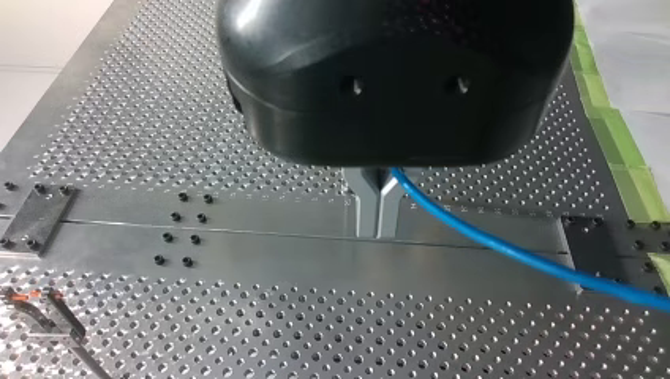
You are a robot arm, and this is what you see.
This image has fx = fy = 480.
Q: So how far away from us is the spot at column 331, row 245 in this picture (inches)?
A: 21.1
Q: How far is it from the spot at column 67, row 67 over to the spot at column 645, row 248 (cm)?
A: 83.4
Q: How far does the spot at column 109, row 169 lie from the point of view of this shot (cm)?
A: 60.6
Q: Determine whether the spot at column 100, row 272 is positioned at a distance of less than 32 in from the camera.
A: Yep
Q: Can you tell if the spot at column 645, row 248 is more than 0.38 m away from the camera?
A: Yep
